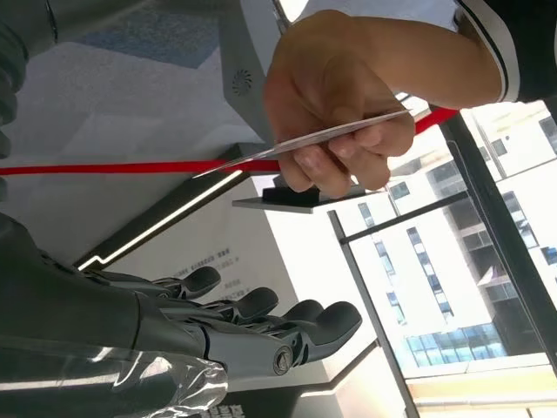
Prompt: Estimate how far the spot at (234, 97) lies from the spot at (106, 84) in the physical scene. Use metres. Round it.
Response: Straight line: 0.9 metres.

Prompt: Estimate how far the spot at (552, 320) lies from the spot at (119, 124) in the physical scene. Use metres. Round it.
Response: Straight line: 3.2 metres.

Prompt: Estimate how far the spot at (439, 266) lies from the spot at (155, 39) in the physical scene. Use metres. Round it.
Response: Straight line: 3.1 metres.

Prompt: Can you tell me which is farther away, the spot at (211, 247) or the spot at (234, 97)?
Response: The farther one is the spot at (211, 247).

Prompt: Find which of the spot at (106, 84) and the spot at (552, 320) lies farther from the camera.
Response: Looks like the spot at (552, 320).

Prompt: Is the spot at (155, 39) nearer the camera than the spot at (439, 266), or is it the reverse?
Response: The spot at (155, 39) sits closer.

